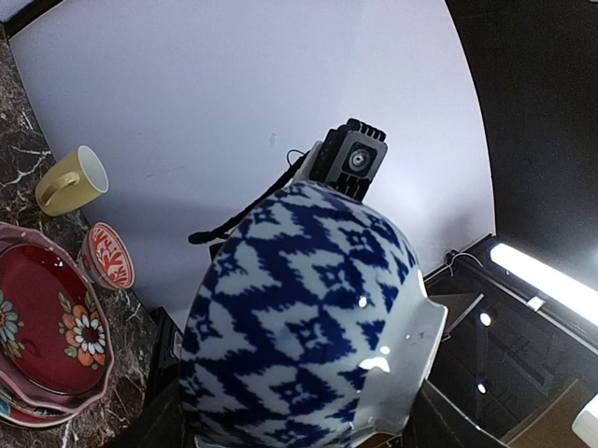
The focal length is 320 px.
Determine if the end effector, advanced 8.1 cm along its pointing direction, would still be short of the top plate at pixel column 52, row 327. Yes or no? -> yes
Is the top plate leftwards compared to the claw? Yes or no? -> yes
Am I to the right of the mug at pixel column 76, row 181, meaning I should slide left? Yes or no? -> yes
Distance from the jaw tips to the mug at pixel column 76, row 181 along the approach axis (centimeters)? Number only. -> 29.2
